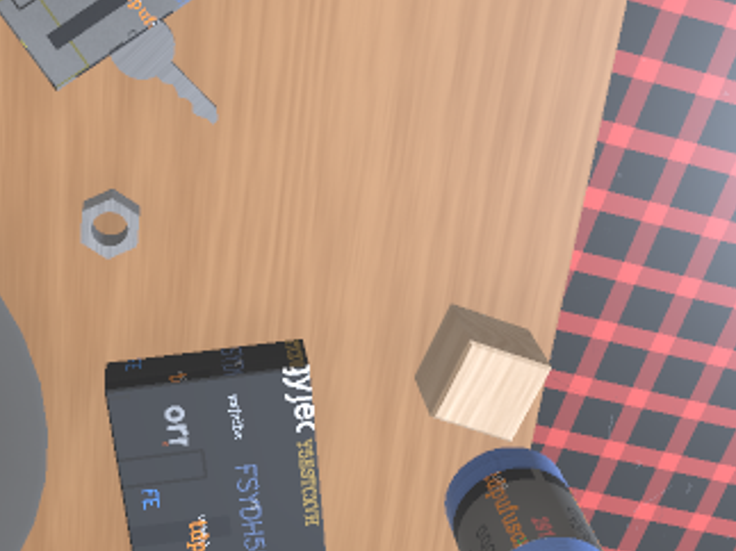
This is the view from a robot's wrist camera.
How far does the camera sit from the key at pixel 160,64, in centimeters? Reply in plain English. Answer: Approximately 41.3cm.
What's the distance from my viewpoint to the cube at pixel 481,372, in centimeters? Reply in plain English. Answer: Looks like 44.6cm.
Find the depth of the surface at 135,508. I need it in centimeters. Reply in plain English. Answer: Close to 45.8cm.
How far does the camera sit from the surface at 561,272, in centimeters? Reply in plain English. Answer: The surface at 561,272 sits about 47.1cm away.
